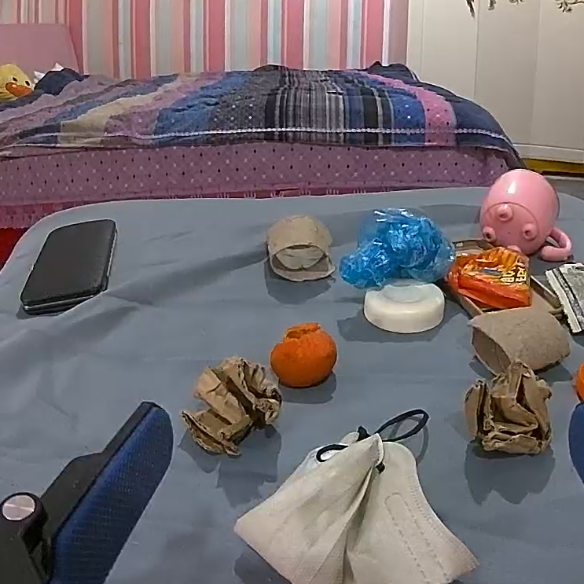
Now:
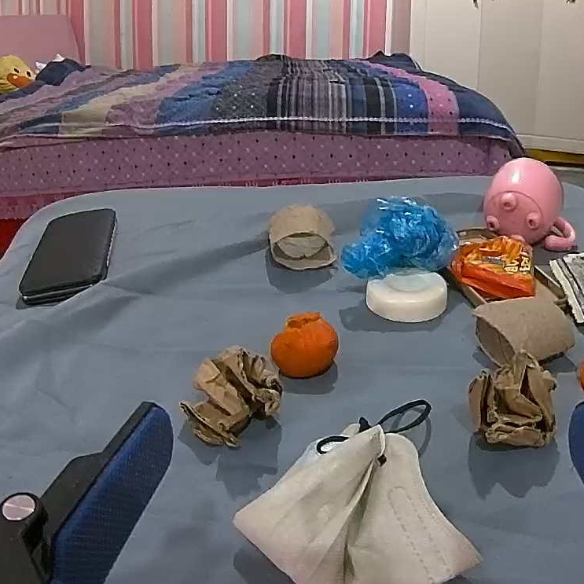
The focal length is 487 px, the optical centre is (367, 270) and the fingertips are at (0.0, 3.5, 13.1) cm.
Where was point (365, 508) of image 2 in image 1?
[364, 514]
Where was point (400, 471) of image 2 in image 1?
[397, 479]
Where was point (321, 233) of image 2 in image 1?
[319, 245]
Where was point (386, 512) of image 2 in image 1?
[384, 518]
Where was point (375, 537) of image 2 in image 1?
[373, 542]
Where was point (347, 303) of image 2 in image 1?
[345, 314]
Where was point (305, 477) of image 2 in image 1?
[304, 484]
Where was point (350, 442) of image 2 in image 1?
[349, 450]
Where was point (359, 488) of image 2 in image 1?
[358, 495]
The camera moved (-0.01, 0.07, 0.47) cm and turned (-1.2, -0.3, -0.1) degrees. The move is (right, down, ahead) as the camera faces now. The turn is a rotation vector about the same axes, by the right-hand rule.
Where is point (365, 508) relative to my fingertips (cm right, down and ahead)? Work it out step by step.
Match in image 1: (364, 514)
Lens distortion: too large to triangulate
Estimated depth: about 18.0 cm
Right of the camera: about -0.1 cm
Down from the camera: about 9.6 cm
Offset = (right, down, depth) - fingertips = (-0.1, 9.6, 18.0) - (0.0, 3.5, 13.1) = (-0.1, 6.1, 4.9) cm
Between the fingers? no
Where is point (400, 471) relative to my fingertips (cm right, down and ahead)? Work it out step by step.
Match in image 1: (397, 479)
Lens distortion: too large to triangulate
Estimated depth: about 19.4 cm
Right of the camera: about 1.4 cm
Down from the camera: about 8.5 cm
Offset = (right, down, depth) - fingertips = (1.4, 8.5, 19.4) - (0.0, 3.5, 13.1) = (1.4, 5.0, 6.3) cm
Between the fingers? no
